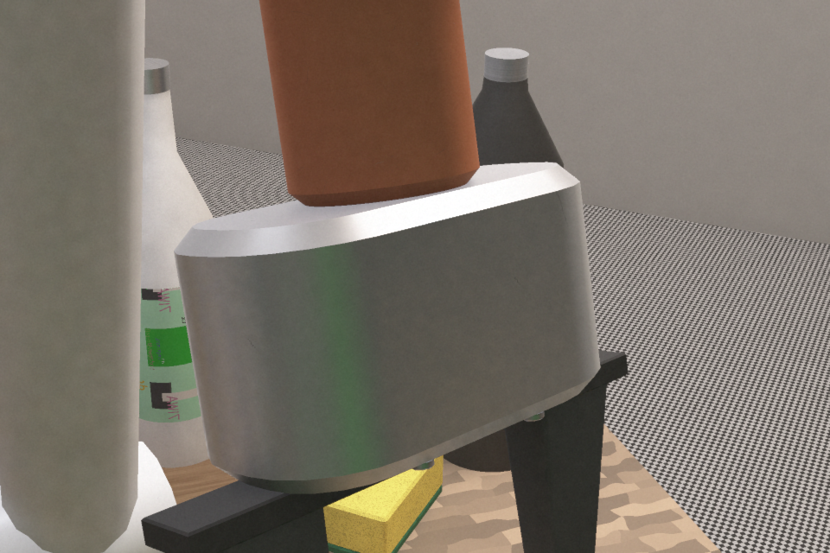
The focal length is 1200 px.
Estimate the distance between the camera and pixel 20,472. Roughly is fine. Write numbers in words. fifty-one centimetres
how far past pixel 418,441 is pixel 563,405, depth-wise
Roughly is fine. Write numbers in words. six centimetres
Which is nearer to us in this shot, pixel 210,193 or pixel 74,471? pixel 74,471
Tell me the distance between pixel 716,323 and pixel 563,405. Roughly is fine. Write numbers in words. two hundred forty-three centimetres
does pixel 716,323 sit further than 200 centimetres away from the lens yes
What's the camera depth reading for pixel 449,461? Roughly is fine. Write numbers in words. ninety-two centimetres
